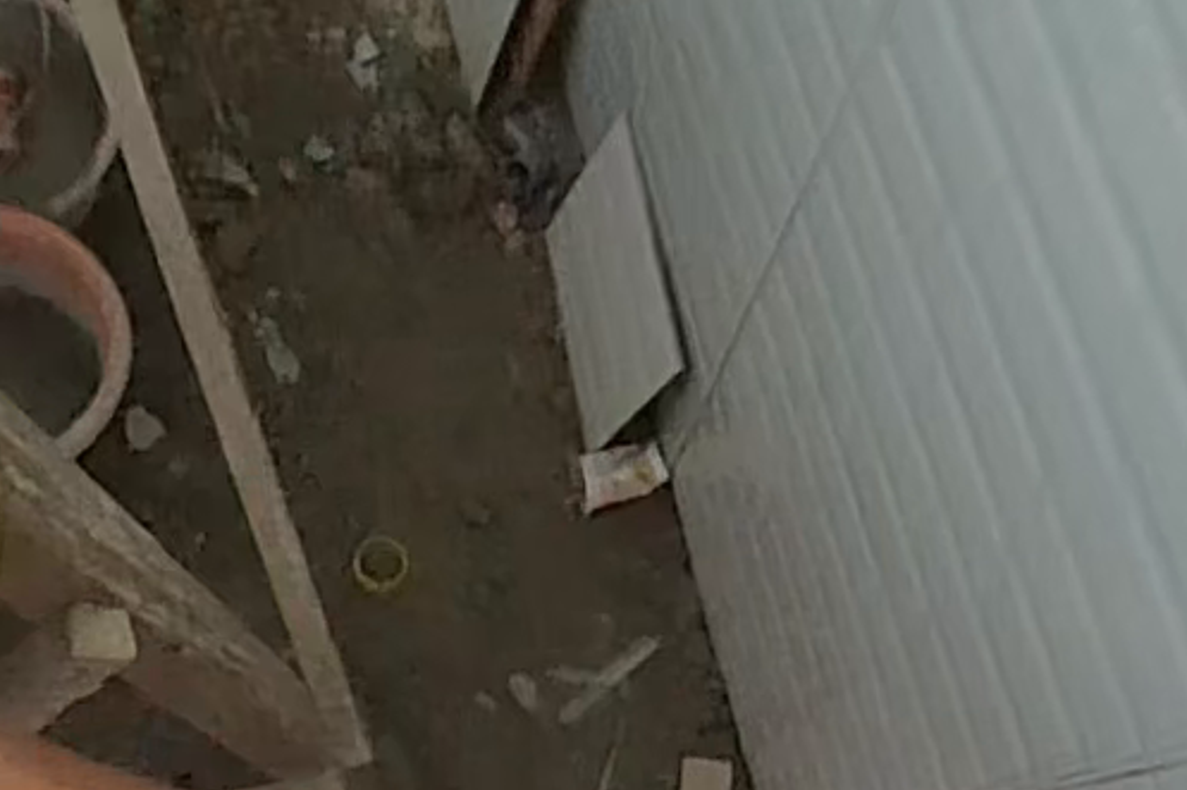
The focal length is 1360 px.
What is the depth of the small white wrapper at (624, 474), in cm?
138.8
